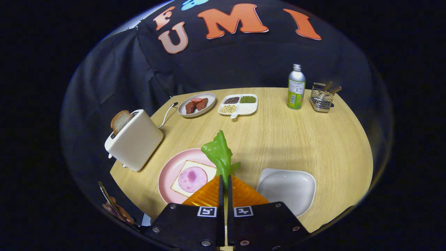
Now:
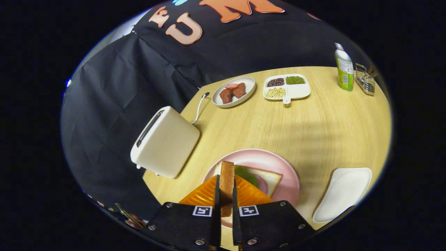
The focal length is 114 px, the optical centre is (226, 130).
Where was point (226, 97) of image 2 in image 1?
[189, 108]
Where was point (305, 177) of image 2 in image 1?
[238, 173]
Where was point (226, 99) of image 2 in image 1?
[189, 110]
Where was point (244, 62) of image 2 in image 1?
[214, 79]
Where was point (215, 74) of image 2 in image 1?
[187, 86]
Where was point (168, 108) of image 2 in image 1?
[142, 110]
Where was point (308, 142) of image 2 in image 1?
[244, 147]
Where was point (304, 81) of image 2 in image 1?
[255, 101]
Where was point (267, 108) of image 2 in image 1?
[218, 121]
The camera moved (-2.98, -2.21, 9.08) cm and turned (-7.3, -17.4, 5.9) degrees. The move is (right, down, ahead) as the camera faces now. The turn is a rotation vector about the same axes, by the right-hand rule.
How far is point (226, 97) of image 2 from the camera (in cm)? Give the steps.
Same point in image 1: (189, 108)
Lens distortion: too large to triangulate
Estimated depth ≈ 44.0 cm
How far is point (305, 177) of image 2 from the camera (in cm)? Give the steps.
Same point in image 1: (238, 173)
Lens distortion: too large to triangulate
Estimated depth ≈ 15.8 cm
